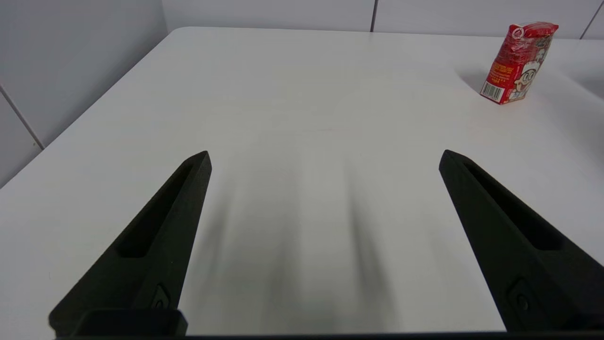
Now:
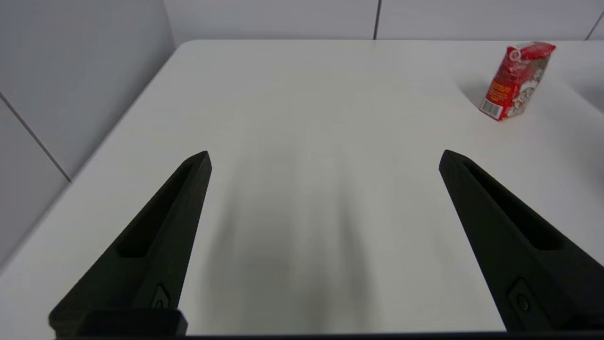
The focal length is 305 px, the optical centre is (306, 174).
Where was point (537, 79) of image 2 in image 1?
[539, 60]
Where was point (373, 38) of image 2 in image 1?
[372, 31]
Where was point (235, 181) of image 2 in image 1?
[224, 153]
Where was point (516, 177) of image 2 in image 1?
[521, 155]
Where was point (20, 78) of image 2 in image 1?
out of view
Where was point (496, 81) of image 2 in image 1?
[498, 62]
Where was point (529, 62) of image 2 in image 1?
[532, 40]
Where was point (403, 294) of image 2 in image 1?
[408, 265]
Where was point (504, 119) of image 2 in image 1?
[505, 102]
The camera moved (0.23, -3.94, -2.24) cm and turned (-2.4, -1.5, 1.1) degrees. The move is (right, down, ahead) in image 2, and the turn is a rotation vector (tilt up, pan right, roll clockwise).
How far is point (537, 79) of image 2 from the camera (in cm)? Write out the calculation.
Same point in image 1: (539, 60)
Lens distortion: small
With the camera's turn undone = (539, 60) rotated by (2.4, 1.5, -1.1) degrees = (554, 38)
Shift in y = 38 - 79 = -41 px
Pixels from centre = 38 - 174 = -136 px
Depth = (focal length * move down - pixels from centre * move ahead) / shift = (305 * (-3.94) - (-136) * (-2.24)) / (-41) = (-1201.7 - 304.64) / (-41) = -1506.34 / (-41) = 36.7 cm
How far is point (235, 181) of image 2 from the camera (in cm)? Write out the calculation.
Same point in image 1: (224, 153)
Lens distortion: small
With the camera's turn undone = (224, 153) rotated by (2.4, 1.5, -1.1) degrees = (232, 142)
Shift in y = 142 - 181 = -39 px
Pixels from centre = 142 - 174 = -32 px
Depth = (focal length * move down - pixels from centre * move ahead) / shift = (305 * (-3.94) - (-32) * (-2.24)) / (-39) = (-1201.7 - 71.68) / (-39) = -1273.38 / (-39) = 32.7 cm
